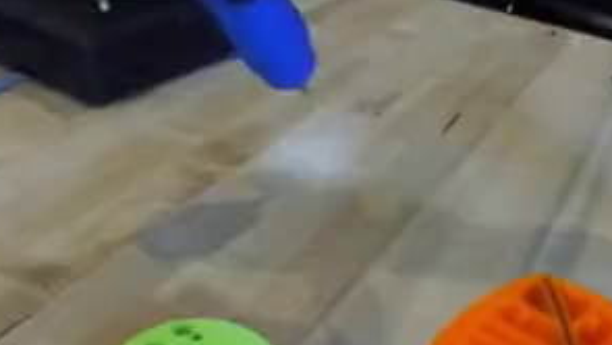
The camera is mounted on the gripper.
Input: depth from camera for the point at (x=590, y=19)
I need it in mm. Leave out the unit.
Output: 1747
Input: depth from camera for the point at (x=569, y=7)
I need it in mm. Leave out the unit.
Output: 1770
Input: depth from camera for the point at (x=144, y=333)
I need it in mm. Leave out the unit.
Output: 382
Input: depth from camera for the point at (x=411, y=223)
I need it in mm. Leave out the unit.
Output: 524
